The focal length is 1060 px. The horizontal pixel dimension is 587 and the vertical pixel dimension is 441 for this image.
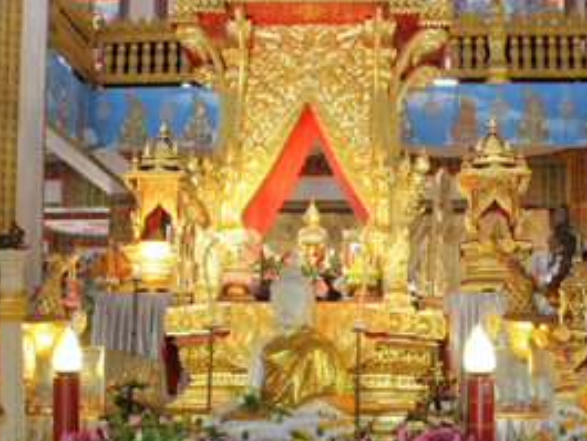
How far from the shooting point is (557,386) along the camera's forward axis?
6.36 metres

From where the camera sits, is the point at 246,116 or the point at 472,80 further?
the point at 472,80

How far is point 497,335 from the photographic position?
539cm

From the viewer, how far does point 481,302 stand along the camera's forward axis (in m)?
7.35

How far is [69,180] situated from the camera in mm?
13651

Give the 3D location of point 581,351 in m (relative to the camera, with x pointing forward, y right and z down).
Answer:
(7.14, 1.96, 0.89)

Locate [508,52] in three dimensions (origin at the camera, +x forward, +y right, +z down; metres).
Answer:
(10.90, 2.18, -1.70)

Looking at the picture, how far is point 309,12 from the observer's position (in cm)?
768

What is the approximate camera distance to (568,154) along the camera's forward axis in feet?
40.1

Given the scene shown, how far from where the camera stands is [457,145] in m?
10.5

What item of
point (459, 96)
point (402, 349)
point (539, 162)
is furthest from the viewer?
point (539, 162)

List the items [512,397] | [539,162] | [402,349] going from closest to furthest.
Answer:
[512,397], [402,349], [539,162]

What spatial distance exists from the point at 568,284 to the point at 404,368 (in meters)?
1.29

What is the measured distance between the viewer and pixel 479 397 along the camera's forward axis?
3313 mm

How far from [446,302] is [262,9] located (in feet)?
8.19

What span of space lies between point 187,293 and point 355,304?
127 centimetres

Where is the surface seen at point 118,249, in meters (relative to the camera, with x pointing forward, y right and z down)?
(11.01, -1.80, 0.30)

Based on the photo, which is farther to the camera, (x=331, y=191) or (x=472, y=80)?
(x=331, y=191)

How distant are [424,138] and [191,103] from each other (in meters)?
2.33

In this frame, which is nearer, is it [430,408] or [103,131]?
[430,408]

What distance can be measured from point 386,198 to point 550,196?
5.36 meters

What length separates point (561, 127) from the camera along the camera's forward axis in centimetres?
1031

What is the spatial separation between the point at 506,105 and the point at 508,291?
166 inches
